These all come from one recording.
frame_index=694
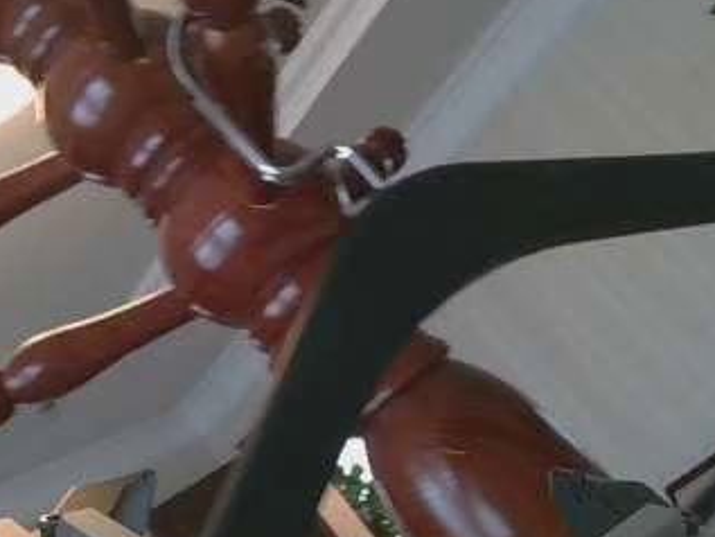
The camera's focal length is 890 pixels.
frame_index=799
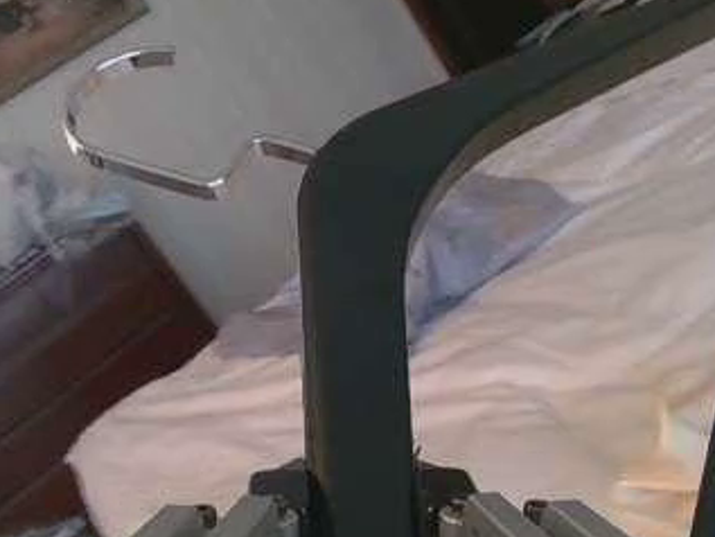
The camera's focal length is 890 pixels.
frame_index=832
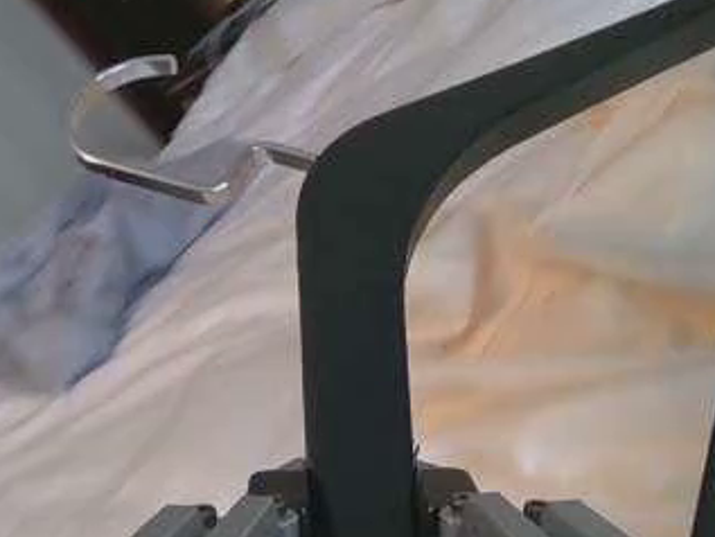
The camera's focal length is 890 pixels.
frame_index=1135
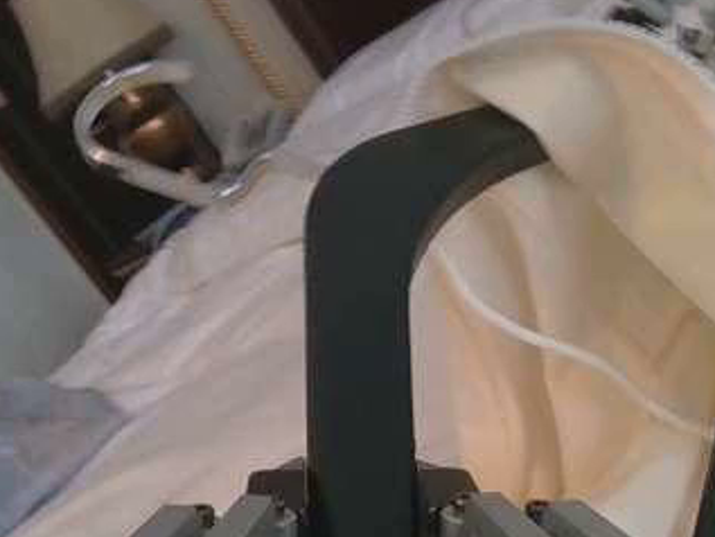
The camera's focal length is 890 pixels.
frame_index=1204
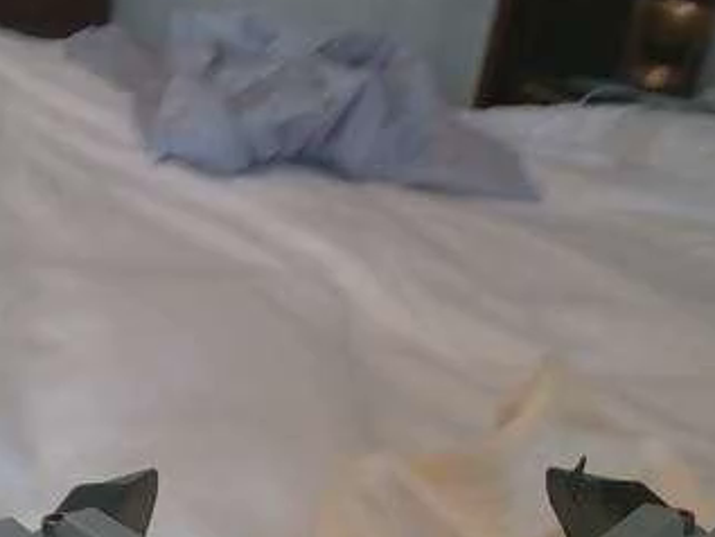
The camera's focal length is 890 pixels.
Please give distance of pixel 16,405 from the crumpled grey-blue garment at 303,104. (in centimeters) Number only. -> 49.4
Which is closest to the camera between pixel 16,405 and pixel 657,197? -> pixel 16,405
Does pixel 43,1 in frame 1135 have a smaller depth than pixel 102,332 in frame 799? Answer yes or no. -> yes
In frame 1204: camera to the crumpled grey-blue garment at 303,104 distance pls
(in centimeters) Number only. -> 76.8
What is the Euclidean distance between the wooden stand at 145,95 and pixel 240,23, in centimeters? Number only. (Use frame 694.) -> 10.5
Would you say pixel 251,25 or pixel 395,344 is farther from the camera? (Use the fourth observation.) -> pixel 251,25
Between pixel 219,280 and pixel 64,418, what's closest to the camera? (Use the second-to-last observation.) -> pixel 64,418
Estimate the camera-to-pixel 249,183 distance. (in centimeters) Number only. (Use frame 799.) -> 361.3
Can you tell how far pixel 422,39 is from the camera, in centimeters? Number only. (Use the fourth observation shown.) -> 172.4
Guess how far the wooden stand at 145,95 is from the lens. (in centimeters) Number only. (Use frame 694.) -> 37.7
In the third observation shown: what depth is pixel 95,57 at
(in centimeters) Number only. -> 359.3
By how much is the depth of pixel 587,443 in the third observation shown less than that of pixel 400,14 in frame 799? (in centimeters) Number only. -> 353.8
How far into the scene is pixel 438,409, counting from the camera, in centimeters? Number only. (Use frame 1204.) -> 40.4
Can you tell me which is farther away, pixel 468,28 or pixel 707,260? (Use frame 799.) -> pixel 468,28
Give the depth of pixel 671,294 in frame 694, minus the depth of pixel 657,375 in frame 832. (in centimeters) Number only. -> 280.4
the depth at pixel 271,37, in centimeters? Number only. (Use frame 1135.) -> 242.4
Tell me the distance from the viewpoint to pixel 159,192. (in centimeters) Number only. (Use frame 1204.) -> 63.9
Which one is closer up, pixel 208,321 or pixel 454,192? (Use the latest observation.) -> pixel 208,321
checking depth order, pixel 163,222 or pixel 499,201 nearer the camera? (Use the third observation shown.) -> pixel 499,201
